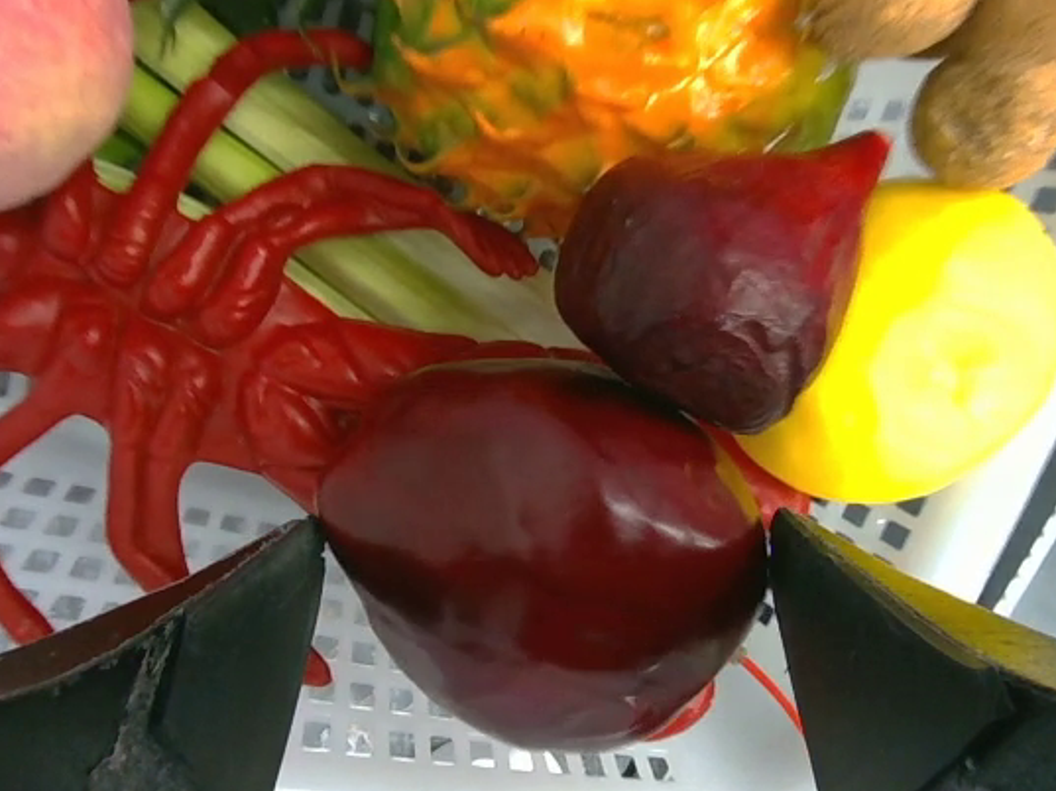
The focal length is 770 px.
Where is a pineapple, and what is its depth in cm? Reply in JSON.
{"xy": [583, 61], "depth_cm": 13.7}
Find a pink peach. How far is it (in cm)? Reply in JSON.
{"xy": [2, 71], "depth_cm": 11.9}
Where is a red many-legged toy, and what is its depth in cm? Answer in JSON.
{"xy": [130, 339], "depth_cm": 16.6}
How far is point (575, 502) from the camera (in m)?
0.122
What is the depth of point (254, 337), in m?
0.174
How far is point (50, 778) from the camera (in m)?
0.069
